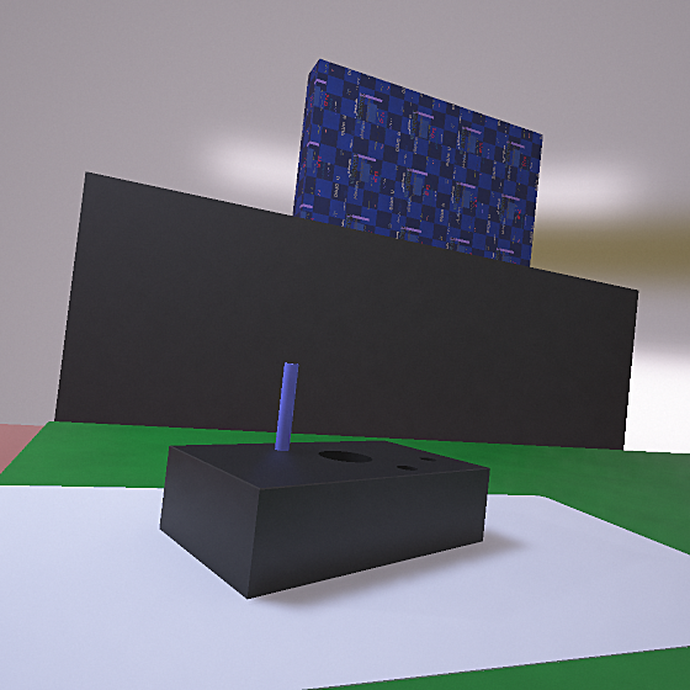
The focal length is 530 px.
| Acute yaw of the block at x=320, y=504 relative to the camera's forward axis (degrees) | 49 |
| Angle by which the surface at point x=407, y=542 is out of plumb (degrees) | 0 |
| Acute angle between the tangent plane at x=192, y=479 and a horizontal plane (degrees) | 90 |
